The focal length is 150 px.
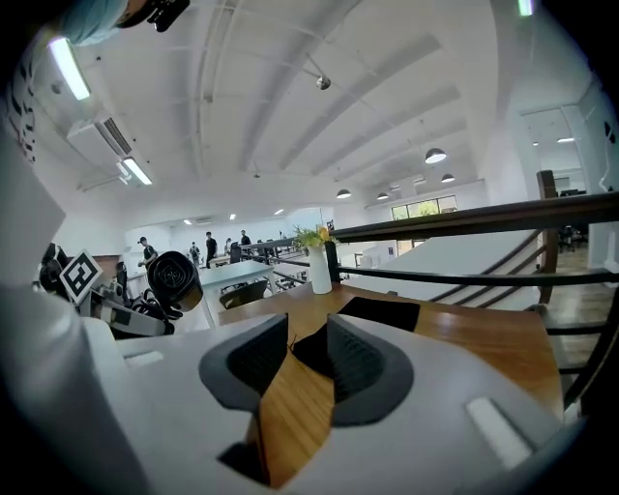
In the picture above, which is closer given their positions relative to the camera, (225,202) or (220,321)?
(220,321)

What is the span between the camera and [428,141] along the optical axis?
3131mm

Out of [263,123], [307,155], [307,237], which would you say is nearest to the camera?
[307,237]

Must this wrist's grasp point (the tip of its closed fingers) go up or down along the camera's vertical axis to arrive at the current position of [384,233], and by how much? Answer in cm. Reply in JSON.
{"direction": "up", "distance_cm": 10.2}

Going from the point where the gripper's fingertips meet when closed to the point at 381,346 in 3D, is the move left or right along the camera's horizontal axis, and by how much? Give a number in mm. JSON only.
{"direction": "right", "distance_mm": 43}

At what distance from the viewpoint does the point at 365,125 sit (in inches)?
121.01

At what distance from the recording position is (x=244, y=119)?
8.332ft

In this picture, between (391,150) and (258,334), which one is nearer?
(258,334)

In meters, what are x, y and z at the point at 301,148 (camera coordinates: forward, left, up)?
(3.842, 0.155, 2.797)

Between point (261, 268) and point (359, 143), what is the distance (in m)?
4.394

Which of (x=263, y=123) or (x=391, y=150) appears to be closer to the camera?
(x=263, y=123)

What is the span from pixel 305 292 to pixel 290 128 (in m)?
3.986

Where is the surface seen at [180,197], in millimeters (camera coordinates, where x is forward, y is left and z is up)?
(3720, 4018, 1486)

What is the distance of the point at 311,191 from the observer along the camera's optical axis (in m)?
5.393

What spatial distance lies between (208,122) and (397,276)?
4.088 meters

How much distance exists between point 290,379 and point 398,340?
0.340m

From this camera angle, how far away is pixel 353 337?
0.072 metres

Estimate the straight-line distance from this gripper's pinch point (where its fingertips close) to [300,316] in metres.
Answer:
0.479

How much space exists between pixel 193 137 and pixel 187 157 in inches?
33.93

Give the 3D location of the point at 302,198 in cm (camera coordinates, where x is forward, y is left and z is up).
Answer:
(529.6, 16.2, 168.9)

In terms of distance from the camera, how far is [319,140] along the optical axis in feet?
12.172

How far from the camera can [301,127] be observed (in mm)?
3151

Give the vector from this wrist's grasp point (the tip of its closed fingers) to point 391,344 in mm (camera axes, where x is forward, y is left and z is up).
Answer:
(-48, -49, 3)

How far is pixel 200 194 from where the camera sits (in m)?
3.989

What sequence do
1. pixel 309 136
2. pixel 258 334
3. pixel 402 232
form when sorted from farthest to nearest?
pixel 309 136, pixel 402 232, pixel 258 334

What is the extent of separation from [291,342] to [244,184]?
16.771 feet

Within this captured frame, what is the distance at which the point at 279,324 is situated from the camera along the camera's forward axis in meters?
0.091
